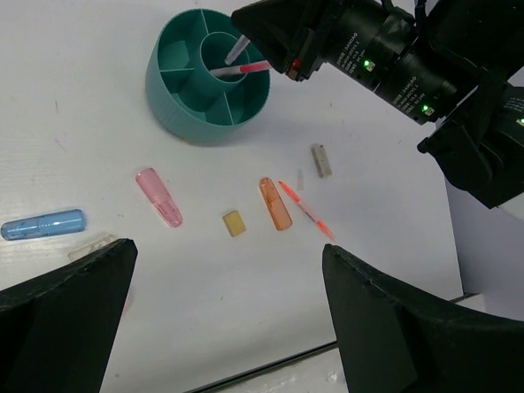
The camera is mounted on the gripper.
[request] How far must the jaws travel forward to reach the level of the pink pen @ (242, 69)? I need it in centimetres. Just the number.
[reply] 29.9
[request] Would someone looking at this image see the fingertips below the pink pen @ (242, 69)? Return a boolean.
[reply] True
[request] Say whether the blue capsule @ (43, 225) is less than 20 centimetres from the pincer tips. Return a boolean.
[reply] False
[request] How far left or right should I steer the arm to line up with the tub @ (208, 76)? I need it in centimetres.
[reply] left 3.3
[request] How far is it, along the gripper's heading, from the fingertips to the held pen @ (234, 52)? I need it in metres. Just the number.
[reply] 0.308
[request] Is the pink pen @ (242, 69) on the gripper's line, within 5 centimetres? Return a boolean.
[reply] False
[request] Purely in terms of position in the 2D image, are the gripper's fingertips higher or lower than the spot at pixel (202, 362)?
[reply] Higher
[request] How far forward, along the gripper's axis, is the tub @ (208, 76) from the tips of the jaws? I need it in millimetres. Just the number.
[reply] 284
